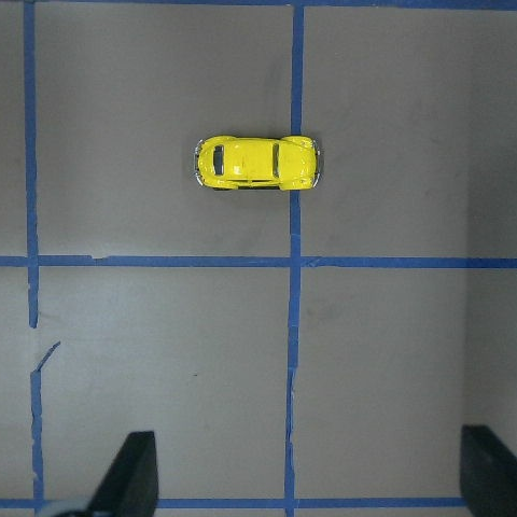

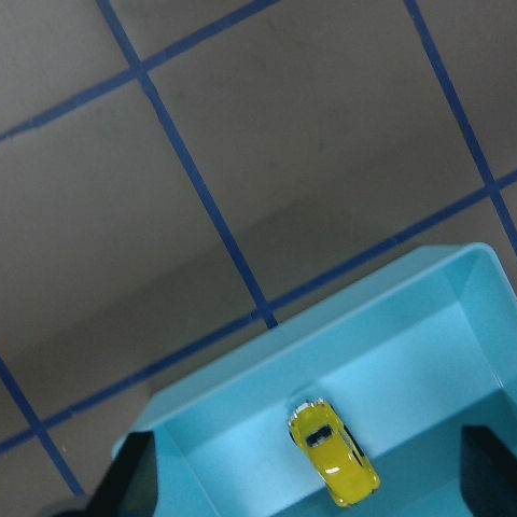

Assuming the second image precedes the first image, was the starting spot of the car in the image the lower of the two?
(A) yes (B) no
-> A
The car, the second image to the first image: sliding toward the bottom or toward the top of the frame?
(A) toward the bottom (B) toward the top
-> B
